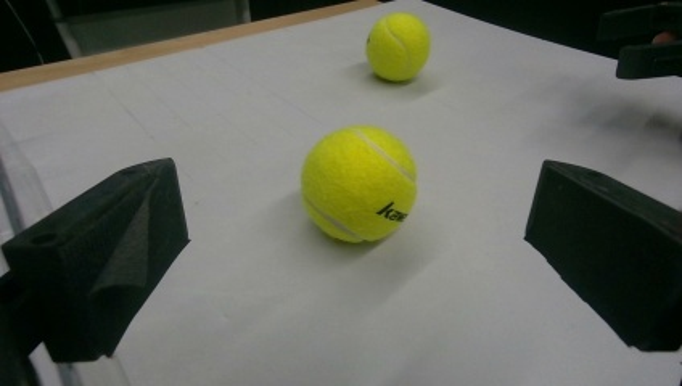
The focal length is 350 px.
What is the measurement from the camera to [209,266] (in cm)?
19.6

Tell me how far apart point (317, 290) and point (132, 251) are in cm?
13.1

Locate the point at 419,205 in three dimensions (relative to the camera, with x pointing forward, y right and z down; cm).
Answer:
(24.2, 5.4, 0.8)

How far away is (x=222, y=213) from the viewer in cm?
22.6

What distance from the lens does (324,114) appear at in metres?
0.322

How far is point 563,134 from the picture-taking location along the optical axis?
12.65 inches

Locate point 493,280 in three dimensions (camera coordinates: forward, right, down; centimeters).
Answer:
(19.9, 8.7, 5.0)

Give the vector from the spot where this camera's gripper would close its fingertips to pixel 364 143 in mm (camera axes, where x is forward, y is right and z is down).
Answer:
(76, 7, -21)

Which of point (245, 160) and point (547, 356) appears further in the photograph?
point (245, 160)

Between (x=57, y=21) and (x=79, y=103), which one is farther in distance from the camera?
(x=57, y=21)

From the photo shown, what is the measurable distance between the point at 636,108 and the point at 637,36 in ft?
0.268

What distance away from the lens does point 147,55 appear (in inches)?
15.91

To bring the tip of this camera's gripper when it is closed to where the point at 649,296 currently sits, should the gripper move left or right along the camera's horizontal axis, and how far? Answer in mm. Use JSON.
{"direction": "right", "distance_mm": 49}

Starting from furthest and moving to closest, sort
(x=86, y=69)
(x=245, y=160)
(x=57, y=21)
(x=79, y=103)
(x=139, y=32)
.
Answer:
1. (x=139, y=32)
2. (x=57, y=21)
3. (x=86, y=69)
4. (x=79, y=103)
5. (x=245, y=160)

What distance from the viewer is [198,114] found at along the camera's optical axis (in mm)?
312

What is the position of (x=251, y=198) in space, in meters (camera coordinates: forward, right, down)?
(0.237, -0.061, 0.004)

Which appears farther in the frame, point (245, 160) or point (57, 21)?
point (57, 21)

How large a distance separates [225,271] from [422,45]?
28.2cm

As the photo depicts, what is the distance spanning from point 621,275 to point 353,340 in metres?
0.127

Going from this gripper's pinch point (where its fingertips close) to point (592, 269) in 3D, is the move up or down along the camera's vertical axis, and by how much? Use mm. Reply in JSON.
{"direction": "down", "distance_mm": 20}

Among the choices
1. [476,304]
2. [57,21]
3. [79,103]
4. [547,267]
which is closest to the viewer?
[476,304]

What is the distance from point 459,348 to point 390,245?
0.225ft

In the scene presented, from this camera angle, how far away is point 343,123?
0.314m

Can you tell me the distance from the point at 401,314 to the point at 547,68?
0.408 metres

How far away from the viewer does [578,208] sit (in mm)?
74

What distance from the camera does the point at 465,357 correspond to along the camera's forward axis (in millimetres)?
166

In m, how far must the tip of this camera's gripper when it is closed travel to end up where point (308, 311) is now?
0.099
